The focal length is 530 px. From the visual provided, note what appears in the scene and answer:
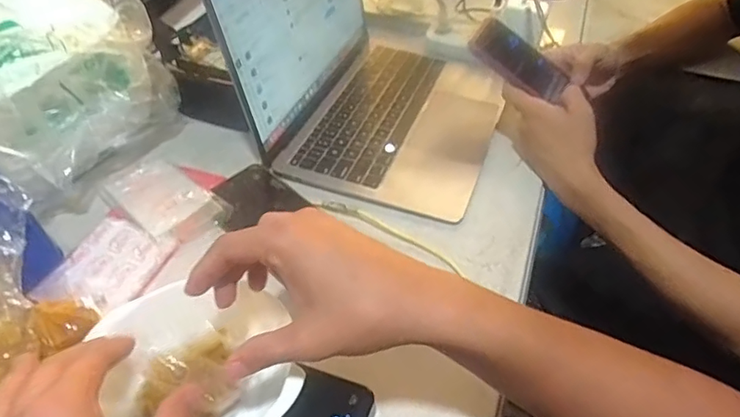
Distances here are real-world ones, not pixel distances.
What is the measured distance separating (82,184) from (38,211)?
5.0 cm

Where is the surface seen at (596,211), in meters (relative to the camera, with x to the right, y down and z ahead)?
(0.223, 0.003, 0.526)

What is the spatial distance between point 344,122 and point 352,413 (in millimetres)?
360

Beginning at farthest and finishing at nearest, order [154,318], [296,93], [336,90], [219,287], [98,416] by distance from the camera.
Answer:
[336,90] → [296,93] → [154,318] → [219,287] → [98,416]

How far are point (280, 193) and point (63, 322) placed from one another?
22.1cm

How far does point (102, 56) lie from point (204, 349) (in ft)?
1.11

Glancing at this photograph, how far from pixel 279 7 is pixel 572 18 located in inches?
20.96

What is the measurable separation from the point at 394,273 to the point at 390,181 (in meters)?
0.29

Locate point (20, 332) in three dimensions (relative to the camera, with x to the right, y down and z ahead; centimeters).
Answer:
(-25.7, 9.1, 39.2)

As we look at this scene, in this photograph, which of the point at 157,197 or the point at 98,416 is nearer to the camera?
the point at 98,416

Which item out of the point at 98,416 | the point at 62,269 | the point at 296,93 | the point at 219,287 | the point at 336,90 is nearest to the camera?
the point at 98,416

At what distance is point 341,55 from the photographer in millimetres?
706

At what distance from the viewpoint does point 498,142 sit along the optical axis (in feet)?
2.04

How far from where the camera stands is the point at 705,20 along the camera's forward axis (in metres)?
0.75

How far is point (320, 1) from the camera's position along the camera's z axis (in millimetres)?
638

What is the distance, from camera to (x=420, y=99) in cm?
65.7

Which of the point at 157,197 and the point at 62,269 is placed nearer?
the point at 62,269

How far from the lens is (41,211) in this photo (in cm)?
52.1

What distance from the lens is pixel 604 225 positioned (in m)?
0.53

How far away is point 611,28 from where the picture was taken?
0.92 m

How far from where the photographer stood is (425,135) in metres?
0.61

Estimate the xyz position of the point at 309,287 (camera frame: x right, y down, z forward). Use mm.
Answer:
(-32, 42, 283)

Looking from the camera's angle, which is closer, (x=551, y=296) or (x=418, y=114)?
(x=418, y=114)
